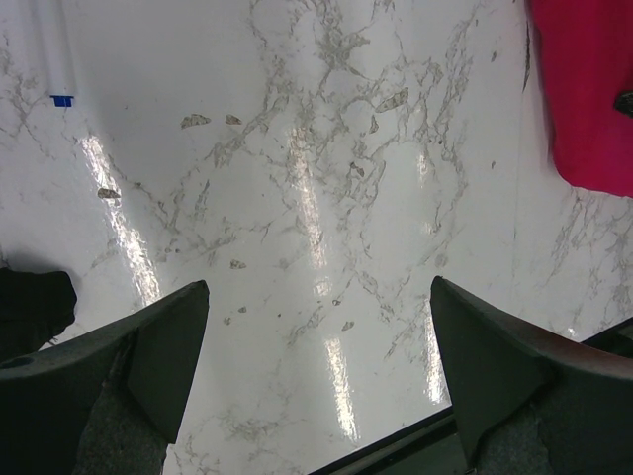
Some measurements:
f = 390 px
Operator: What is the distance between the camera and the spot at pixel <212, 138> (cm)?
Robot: approx. 22.1 cm
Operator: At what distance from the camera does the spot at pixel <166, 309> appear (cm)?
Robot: approx. 11.2 cm
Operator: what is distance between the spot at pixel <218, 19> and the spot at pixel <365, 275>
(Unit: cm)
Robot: approx. 19.1 cm
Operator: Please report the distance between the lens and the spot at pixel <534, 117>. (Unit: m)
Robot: approx. 0.305 m
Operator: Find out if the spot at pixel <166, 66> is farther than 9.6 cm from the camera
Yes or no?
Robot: yes
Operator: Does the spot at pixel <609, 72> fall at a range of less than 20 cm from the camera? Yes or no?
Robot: no
